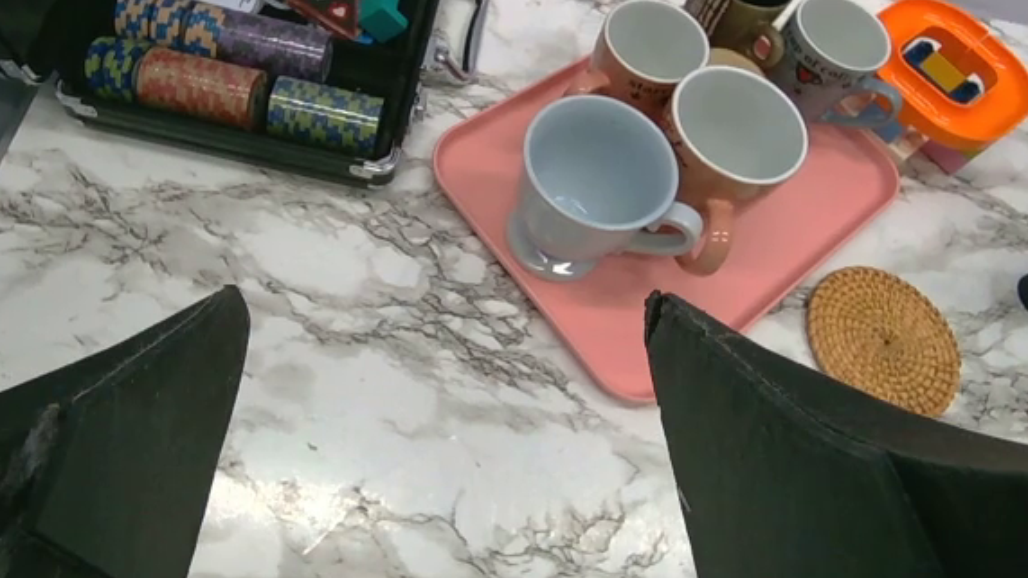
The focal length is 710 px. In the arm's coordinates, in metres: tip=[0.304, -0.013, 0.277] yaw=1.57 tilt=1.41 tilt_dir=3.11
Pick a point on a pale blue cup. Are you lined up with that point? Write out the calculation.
Pale blue cup: pixel (600, 166)
Where the gripper would land if lowered vertically: (375, 506)
Gap right in the image ≈ 0.118 m
Gap up in the image ≈ 0.185 m
Image right, in the arm's axes = (cos(yaw), sin(yaw)) = (cos(1.57), sin(1.57)) = (0.001, 1.000)
Image up, in the arm's axes = (-sin(yaw), cos(yaw)) = (-1.000, 0.001)
Move = gap right × image right + gap up × image up = 0.118 × (0.001, 1.000) + 0.185 × (-1.000, 0.001) = (-0.185, 0.118) m
Target = tip + move = (0.304, -0.013) + (-0.185, 0.118) = (0.119, 0.105) m
Length of the move = √((-0.185)² + 0.118²) = 0.219 m
Lined up (within 0.02 m)? 0.219 ≥ 0.02, so no
